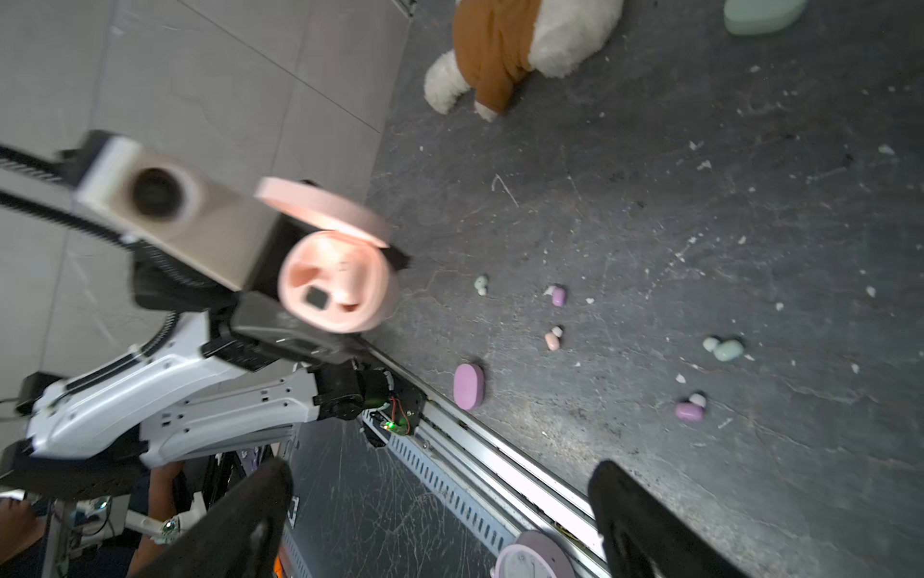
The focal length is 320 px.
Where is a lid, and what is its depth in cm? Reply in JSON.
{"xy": [328, 211], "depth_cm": 12.5}
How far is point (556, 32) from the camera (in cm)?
36.4
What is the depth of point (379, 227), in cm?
13.2
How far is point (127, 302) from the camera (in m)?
0.559
